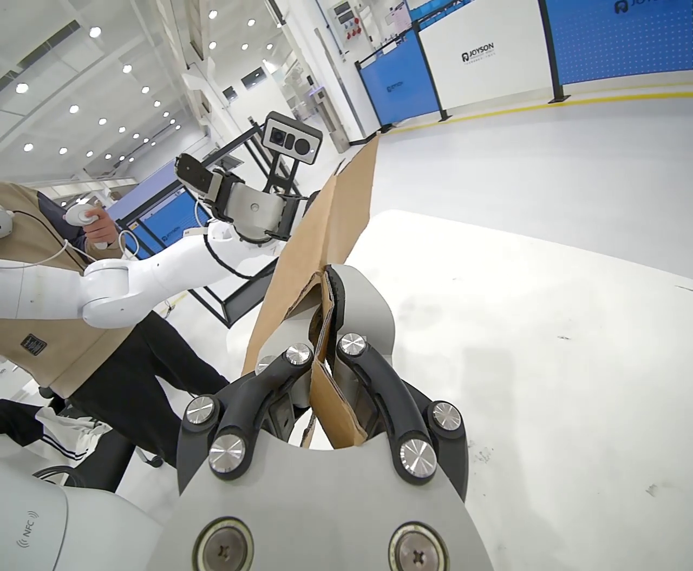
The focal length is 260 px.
camera range to the spot at column 357, row 360 (metres)	0.08
Euclidean distance the spot at column 261, row 75 to the spot at column 264, row 55 (metres)	0.39
foreground pick, the spot at column 52, row 70 vs the spot at column 548, row 62	spot at column 548, row 62
viewer distance to the spot at column 261, row 75 (metres)	5.34
est. distance the spot at column 548, row 62 to the spot at column 52, row 70 (metres)	6.12
more distant: the spot at column 427, row 134 or the spot at column 183, row 478	spot at column 427, row 134
camera range to the spot at column 264, row 55 (metres)	5.19
